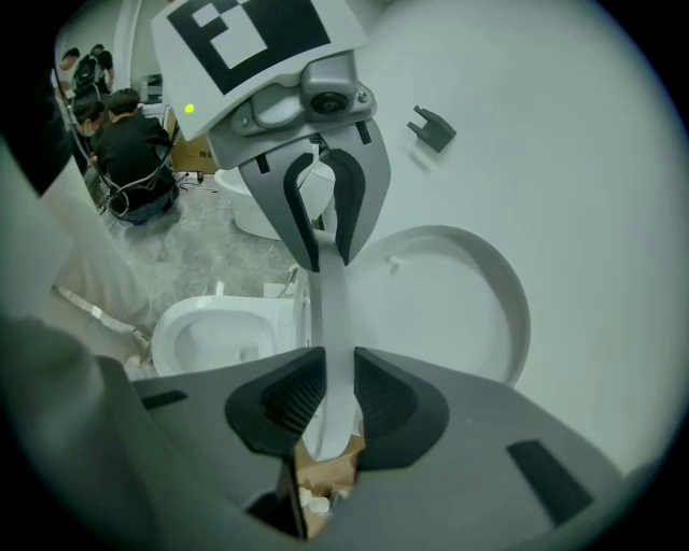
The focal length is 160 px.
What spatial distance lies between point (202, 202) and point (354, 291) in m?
1.466

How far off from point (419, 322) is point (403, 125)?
86.3 cm

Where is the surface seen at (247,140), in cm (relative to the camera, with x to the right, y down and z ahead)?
(-5.6, -7.5, 7.1)

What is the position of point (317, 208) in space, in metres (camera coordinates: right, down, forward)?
(-0.167, -0.397, 1.000)

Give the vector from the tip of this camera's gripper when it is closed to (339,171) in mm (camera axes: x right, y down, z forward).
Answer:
(4, -135, 16)

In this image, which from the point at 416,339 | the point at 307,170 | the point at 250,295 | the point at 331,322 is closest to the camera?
the point at 331,322

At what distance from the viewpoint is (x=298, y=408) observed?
0.071 meters

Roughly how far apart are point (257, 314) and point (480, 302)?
0.570 meters

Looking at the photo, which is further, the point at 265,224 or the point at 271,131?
the point at 265,224

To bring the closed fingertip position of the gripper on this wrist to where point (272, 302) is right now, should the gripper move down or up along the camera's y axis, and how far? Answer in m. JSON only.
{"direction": "down", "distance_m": 0.060}

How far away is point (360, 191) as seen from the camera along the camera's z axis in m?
0.111

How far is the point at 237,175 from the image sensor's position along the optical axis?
2.773ft

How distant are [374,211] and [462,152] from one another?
21.22 inches

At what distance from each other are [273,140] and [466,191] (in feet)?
1.721

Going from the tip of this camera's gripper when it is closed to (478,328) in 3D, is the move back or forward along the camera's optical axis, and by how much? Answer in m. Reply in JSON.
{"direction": "forward", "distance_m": 0.066}

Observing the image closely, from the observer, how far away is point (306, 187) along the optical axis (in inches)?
33.55

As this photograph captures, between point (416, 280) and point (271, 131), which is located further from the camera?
point (416, 280)

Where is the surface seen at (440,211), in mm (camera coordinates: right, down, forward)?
(315, -188, 461)

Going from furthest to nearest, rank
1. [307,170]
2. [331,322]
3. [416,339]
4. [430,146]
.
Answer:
[307,170] → [430,146] → [416,339] → [331,322]

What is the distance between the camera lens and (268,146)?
0.077 meters

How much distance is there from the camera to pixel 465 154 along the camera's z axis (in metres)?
0.365

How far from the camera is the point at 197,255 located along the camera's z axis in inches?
33.30

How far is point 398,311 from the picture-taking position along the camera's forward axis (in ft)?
0.944

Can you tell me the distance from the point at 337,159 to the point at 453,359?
27.4 centimetres

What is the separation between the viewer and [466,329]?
7.29 inches

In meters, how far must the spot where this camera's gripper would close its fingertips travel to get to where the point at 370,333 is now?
0.247

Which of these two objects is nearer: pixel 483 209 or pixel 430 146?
pixel 483 209
